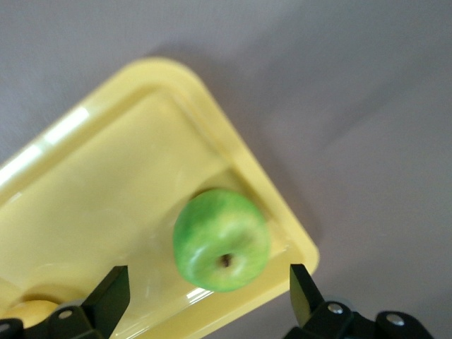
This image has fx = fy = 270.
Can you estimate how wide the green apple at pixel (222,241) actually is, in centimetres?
Roughly 8.0 centimetres.
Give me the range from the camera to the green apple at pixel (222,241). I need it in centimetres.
Around 20.7 centimetres.
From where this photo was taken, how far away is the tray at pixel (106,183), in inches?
I'd say 9.3 inches.
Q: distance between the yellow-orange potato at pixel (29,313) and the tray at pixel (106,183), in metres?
I get 0.162 metres.
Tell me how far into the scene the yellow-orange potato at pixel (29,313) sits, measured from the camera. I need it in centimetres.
Roughly 26.9 centimetres from the viewpoint.
